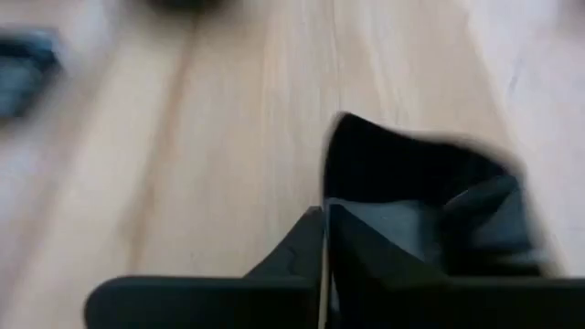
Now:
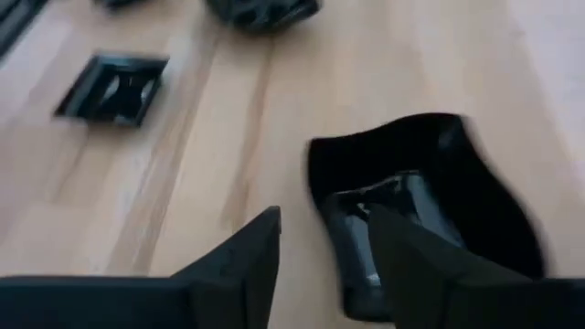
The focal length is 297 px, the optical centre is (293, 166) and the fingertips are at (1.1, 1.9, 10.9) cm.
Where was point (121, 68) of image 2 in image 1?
[9, 50]
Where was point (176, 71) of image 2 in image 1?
[83, 51]
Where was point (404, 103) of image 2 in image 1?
[342, 94]
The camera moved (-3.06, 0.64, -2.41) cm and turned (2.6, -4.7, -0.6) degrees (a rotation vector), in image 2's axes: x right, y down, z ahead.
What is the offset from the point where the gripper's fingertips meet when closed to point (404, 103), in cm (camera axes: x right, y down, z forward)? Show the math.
Match in image 1: (342, 94)
Lens distortion: small
Corrected for the turn = (342, 94) rotated by (-2.6, 4.7, 0.6) degrees = (368, 108)
Shift in x = 368 − 404 = -36 px
Pixels from centre = 368 − 293 = 75 px
Depth = (focal length × move right − pixels from centre × move ahead) / shift = (297 × (-3.06) − 75 × (-2.41)) / (-36) = (-908.82 − (-180.75)) / (-36) = -728.07 / (-36) = 20.2 cm
Right of the camera = (x − centre x) × depth / focal length = (404 − 293) × 20.2 / 297 = 7.5 cm
Down from the camera = (y − centre y) × depth / focal length = (103 − 166) × 20.2 / 297 = -4.3 cm
Offset = (right, down, depth) − fingertips = (7.5, -4.3, 20.2) − (1.1, 1.9, 10.9) = (6.4, -6.2, 9.3) cm
Between the fingers? no
